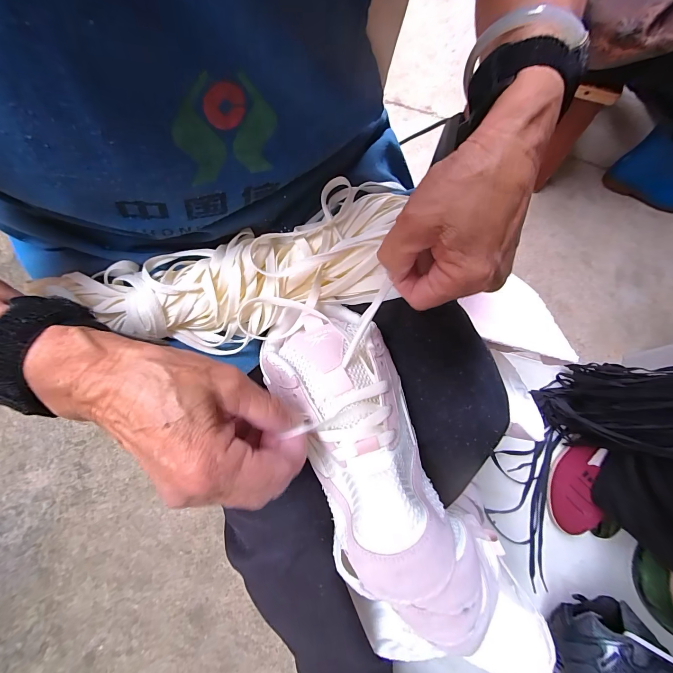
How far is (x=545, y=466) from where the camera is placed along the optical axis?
587 mm

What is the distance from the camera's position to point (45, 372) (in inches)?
5.88

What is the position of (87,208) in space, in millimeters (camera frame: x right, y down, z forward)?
(-158, -82, 204)

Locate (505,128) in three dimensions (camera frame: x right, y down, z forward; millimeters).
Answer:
(86, -105, 162)

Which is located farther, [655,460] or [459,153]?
[655,460]

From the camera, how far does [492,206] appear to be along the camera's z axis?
16.6cm

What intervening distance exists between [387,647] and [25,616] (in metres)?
0.616

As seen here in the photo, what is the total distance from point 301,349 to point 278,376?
2.6 cm

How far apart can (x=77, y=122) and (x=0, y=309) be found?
0.096 metres

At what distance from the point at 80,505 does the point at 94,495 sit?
26 millimetres

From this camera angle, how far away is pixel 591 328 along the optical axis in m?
0.692

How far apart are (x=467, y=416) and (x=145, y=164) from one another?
266 mm

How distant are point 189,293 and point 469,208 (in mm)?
202

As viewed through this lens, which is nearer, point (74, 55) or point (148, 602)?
point (74, 55)

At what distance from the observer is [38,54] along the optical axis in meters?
0.127

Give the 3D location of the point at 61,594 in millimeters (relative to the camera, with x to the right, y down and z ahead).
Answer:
(-473, 443, 550)

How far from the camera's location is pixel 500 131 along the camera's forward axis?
0.163 meters

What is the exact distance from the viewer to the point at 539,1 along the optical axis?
18.1 centimetres

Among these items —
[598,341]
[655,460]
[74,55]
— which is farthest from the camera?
[598,341]

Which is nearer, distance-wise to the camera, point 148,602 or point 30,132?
point 30,132

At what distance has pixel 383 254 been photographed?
19.5cm

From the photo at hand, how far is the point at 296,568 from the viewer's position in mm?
268

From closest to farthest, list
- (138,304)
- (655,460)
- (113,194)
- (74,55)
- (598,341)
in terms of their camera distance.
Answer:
(74,55)
(113,194)
(138,304)
(655,460)
(598,341)
